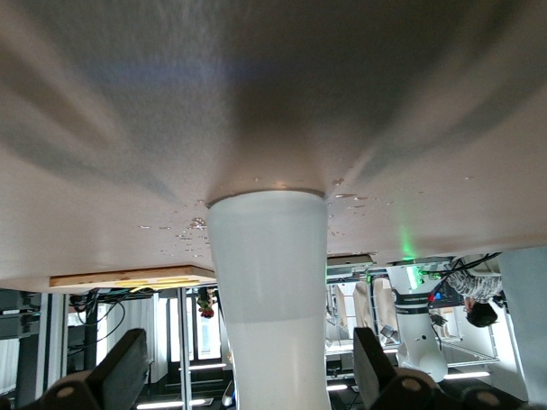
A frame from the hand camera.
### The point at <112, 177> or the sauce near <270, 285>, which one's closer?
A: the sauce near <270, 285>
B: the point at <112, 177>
B

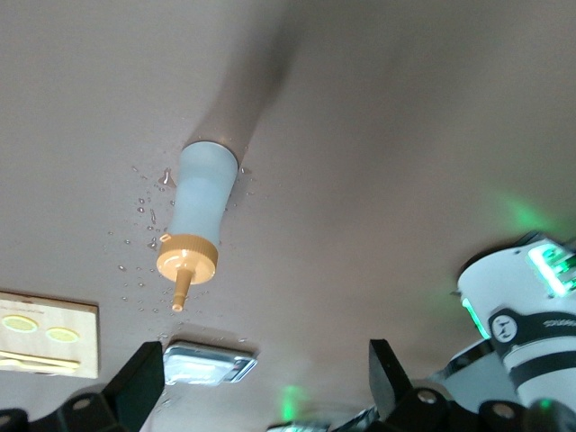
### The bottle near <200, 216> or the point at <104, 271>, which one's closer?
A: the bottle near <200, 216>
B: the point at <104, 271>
A

